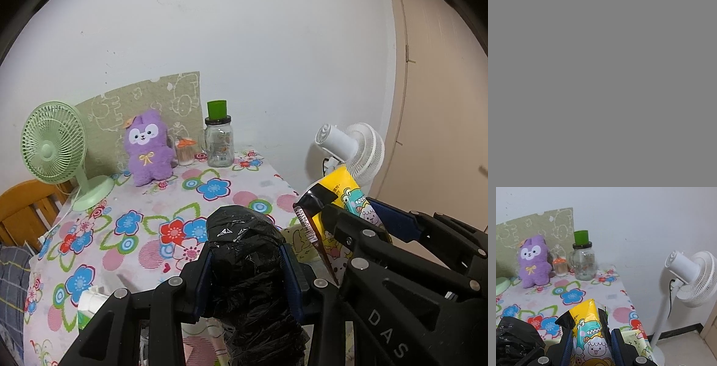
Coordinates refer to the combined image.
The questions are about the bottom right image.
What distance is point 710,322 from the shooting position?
3.187ft

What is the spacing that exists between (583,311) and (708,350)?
139.7 cm

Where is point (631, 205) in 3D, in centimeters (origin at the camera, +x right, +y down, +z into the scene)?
(11.8, -32.5, 58.7)

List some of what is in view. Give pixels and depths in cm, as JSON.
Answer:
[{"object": "yellow cartoon snack packet", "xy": [592, 342], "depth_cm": 9.8}]

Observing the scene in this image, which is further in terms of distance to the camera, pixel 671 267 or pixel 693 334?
pixel 693 334

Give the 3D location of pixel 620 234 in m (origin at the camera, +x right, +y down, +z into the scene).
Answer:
(0.067, -0.193, 0.645)

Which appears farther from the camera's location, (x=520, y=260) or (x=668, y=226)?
(x=668, y=226)

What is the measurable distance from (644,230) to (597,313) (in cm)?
62.2

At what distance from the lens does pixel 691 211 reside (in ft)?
2.045

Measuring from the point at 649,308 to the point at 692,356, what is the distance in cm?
64.5

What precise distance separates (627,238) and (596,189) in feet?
0.887

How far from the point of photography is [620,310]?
397 mm

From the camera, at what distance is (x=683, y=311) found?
98.2cm

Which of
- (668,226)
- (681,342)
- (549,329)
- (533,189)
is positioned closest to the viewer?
(549,329)

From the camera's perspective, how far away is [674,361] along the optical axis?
905 millimetres

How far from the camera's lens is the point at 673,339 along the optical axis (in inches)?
43.30

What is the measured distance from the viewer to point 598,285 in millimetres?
519

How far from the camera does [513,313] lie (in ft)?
1.245
